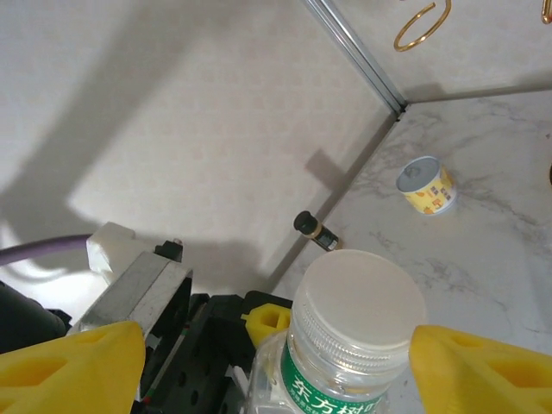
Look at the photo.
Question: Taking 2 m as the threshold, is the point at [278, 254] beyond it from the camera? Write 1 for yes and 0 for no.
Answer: 0

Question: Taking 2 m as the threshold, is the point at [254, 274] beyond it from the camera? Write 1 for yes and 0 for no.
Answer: 0

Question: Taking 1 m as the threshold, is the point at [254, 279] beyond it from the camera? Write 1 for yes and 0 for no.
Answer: 0

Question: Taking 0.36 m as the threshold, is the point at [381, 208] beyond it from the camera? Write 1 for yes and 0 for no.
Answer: 1

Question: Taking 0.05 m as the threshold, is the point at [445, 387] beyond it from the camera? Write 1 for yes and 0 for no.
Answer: 1

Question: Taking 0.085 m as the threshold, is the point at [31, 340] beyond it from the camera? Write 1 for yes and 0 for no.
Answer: 1

